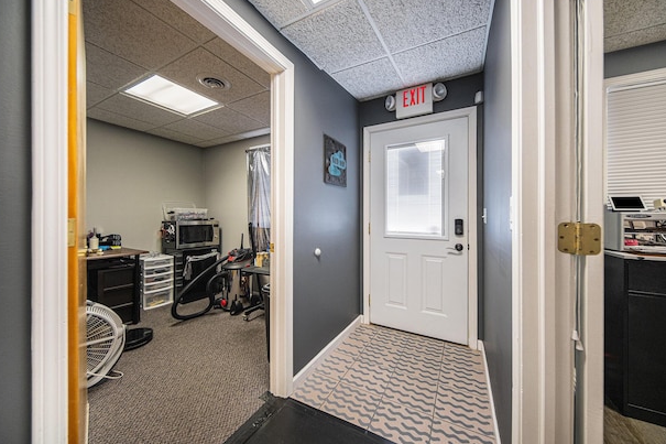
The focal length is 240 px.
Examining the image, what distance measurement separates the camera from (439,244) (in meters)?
2.40

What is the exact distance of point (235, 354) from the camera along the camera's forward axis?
2224 mm

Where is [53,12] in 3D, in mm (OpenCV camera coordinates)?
(-844, -632, 739)

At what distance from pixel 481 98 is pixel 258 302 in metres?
3.54

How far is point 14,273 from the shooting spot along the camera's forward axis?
2.30 feet

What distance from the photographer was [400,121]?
251cm

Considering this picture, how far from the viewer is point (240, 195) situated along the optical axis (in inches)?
161

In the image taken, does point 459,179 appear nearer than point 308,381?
No

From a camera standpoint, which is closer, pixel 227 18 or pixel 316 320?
pixel 227 18

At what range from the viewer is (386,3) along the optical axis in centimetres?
145

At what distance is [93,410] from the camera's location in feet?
5.22

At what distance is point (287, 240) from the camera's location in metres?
1.70

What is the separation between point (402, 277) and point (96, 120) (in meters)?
4.38

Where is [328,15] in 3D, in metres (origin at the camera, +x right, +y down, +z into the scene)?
(-0.03, -1.33, 1.54)

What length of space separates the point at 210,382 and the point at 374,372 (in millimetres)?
1254

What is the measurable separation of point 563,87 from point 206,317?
3.65 m

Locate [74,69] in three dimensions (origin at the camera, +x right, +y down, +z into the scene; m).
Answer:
(-0.85, -0.50, 0.80)

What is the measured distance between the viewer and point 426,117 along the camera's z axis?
2.38 m

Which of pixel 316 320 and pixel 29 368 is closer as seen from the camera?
pixel 29 368

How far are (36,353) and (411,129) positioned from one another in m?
2.78

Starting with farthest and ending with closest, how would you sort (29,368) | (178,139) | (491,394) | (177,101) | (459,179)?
(178,139) > (177,101) > (459,179) > (491,394) > (29,368)

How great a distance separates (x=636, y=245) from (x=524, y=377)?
1.74 meters

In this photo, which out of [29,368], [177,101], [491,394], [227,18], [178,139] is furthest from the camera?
[178,139]
